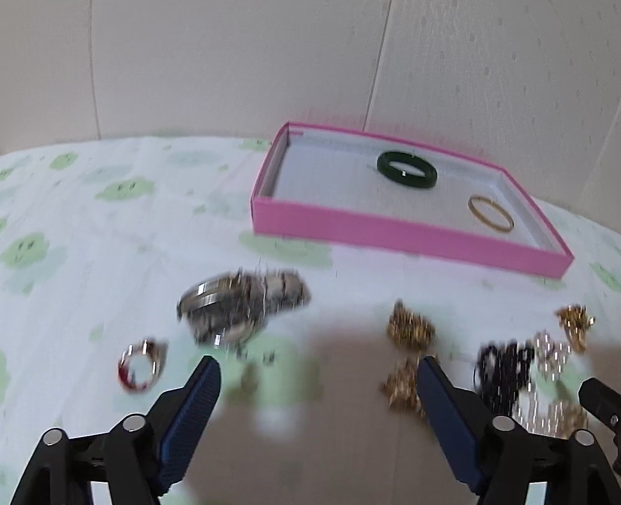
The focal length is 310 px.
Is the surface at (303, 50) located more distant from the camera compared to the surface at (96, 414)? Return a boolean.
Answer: true
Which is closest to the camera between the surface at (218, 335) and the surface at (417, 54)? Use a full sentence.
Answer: Looking at the surface at (218, 335) and the surface at (417, 54), the camera sits closer to the surface at (218, 335).
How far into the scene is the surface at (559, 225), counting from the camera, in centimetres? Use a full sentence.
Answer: The z-distance from the camera to the surface at (559, 225) is 33.0 cm.
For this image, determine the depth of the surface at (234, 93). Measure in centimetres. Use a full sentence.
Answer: The scene depth at the surface at (234, 93) is 34.4 cm.
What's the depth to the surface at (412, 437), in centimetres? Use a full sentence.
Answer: From where the picture was taken, the surface at (412, 437) is about 12.5 cm away.
